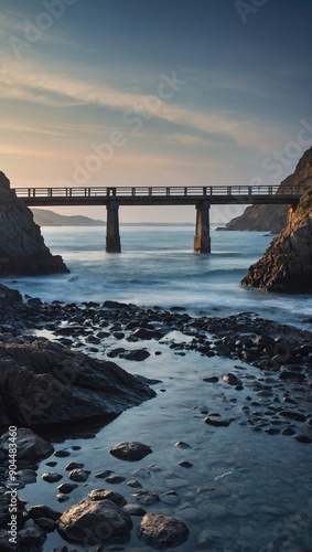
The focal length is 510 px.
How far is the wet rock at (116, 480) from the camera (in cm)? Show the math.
Edge pixels: (105, 479), (125, 479)
Real size: about 25.6 cm
Size in pixels = 125 - 105 = 20 px
Depth = focal length * real size / size in pixels = 510 * 25.6 / 20 = 652.8 cm
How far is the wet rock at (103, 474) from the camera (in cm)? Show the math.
Edge pixels: (96, 478), (113, 471)
Real size: about 24.3 cm
Size in pixels = sqrt((113 - 96)^2 + (478 - 471)^2) = 18 px
Depth = focal length * real size / size in pixels = 510 * 24.3 / 18 = 688.5 cm
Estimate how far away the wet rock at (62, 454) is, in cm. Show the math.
Edge pixels: (54, 454), (70, 452)
Real size: about 21.9 cm
Size in pixels = sqrt((70 - 54)^2 + (454 - 452)^2) = 16 px
Depth = focal length * real size / size in pixels = 510 * 21.9 / 16 = 698.1 cm
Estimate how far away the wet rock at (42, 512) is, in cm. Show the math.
Edge pixels: (27, 511), (61, 514)
Real size: about 37.2 cm
Size in pixels = sqrt((61 - 27)^2 + (514 - 511)^2) = 34 px
Depth = focal length * real size / size in pixels = 510 * 37.2 / 34 = 558.0 cm
